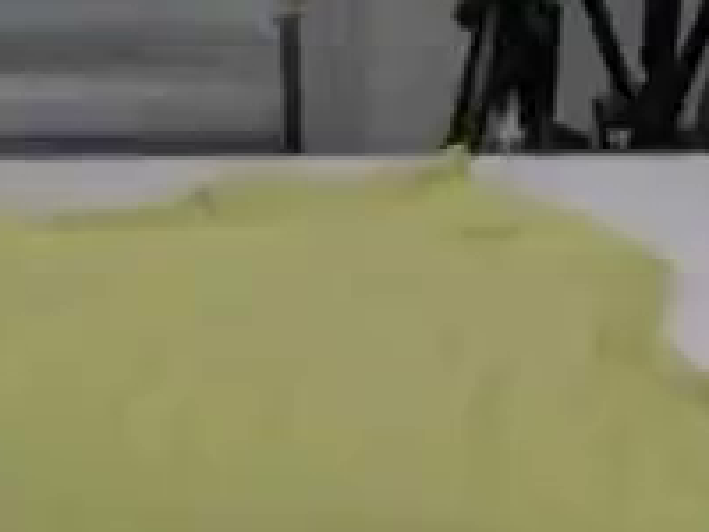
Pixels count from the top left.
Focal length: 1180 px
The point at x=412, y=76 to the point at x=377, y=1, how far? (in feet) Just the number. 0.4
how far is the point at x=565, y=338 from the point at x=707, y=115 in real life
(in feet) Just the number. 3.0
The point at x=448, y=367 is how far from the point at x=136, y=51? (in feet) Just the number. 3.4
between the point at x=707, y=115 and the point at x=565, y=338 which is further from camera point at x=707, y=115
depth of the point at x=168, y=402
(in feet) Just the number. 1.5
